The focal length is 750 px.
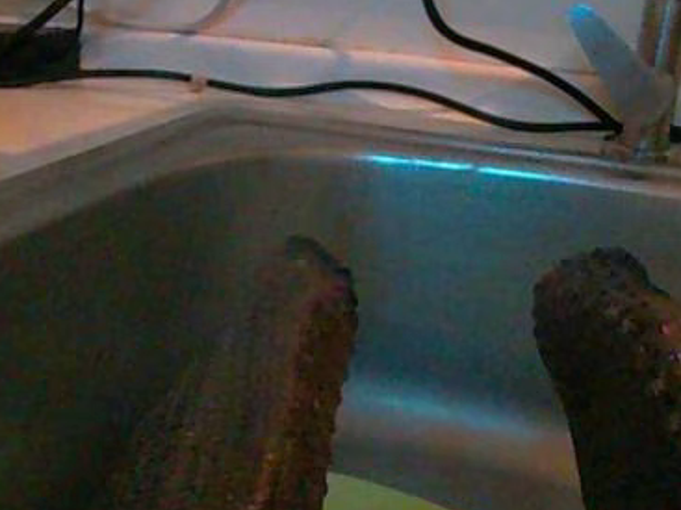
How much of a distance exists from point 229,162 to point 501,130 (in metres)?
0.180

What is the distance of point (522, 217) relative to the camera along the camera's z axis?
1.356 ft

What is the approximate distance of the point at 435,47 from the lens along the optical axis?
0.490m

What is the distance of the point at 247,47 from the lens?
0.528 m

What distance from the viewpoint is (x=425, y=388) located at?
0.453 m

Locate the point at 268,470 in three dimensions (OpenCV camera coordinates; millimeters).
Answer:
(-6, 18, 63)

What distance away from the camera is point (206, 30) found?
541mm

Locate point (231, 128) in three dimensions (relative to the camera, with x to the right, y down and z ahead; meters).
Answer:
(-0.065, -0.076, 0.447)

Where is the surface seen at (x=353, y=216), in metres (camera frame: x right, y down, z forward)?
(0.008, -0.023, 0.432)

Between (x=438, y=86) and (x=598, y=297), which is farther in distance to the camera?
(x=438, y=86)

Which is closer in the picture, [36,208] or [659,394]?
[659,394]

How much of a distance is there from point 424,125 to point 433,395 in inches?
6.77

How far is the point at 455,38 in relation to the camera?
425 mm

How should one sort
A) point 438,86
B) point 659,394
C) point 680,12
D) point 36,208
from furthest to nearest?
point 438,86
point 680,12
point 36,208
point 659,394

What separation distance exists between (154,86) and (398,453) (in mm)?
305

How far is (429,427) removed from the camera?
44.5 cm

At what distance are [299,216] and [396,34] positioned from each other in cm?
15.9

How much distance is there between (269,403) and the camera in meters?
0.068

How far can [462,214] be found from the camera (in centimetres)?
42.2

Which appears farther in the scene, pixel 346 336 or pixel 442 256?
pixel 442 256

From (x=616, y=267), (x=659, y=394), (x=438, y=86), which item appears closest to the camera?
(x=659, y=394)

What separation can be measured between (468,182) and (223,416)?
364mm

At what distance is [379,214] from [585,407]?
348mm
